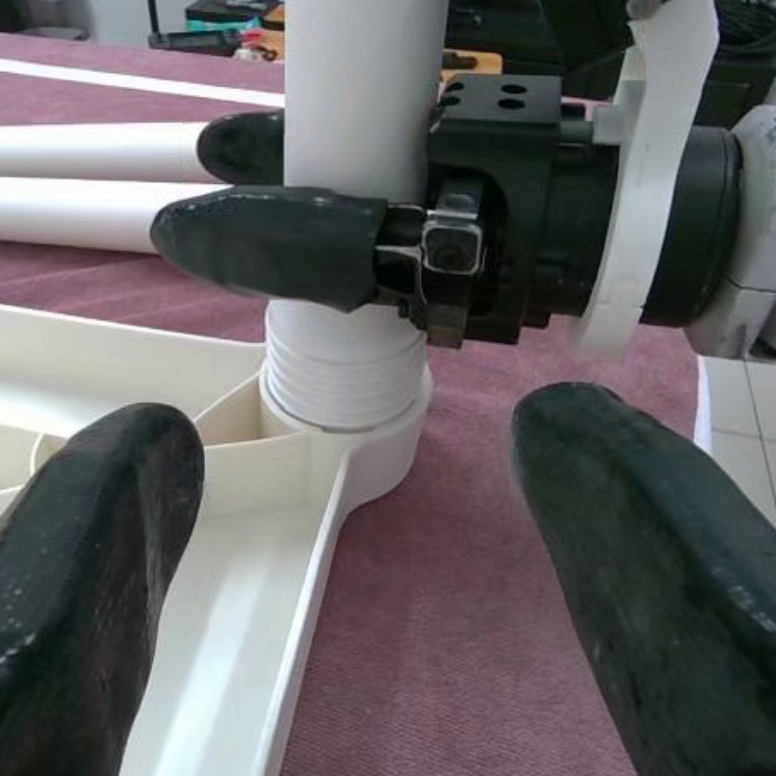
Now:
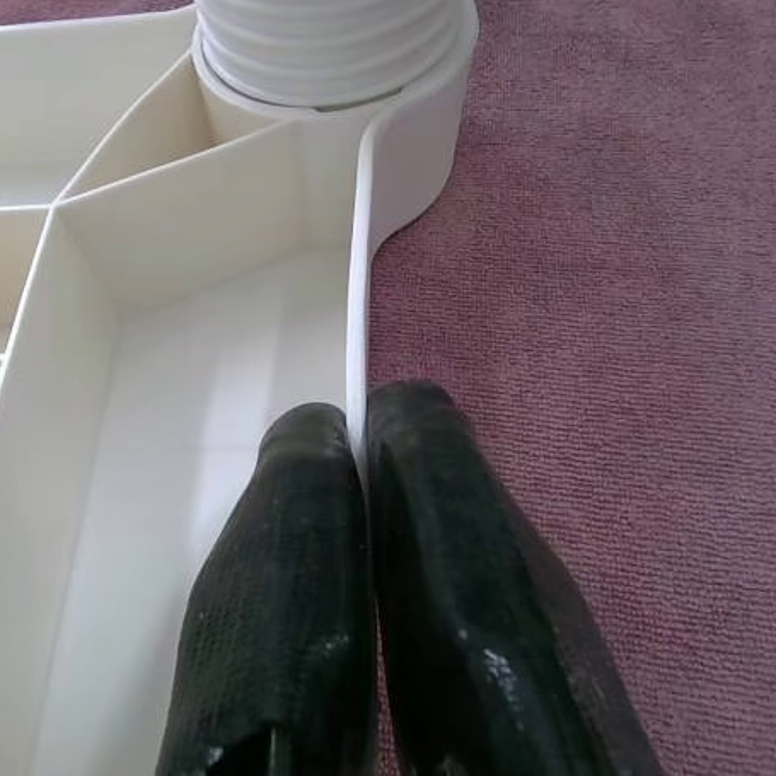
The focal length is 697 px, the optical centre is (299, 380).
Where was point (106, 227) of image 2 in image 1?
hidden
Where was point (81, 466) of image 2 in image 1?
hidden
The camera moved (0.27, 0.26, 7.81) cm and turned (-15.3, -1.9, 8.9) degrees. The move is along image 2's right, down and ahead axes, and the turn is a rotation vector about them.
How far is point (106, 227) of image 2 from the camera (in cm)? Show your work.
Match in image 1: hidden, so can't triangulate
Depth by eye ≈ 14.8 cm
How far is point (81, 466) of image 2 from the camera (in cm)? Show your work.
Match in image 1: hidden, so can't triangulate
Depth by eye ≈ 14.4 cm
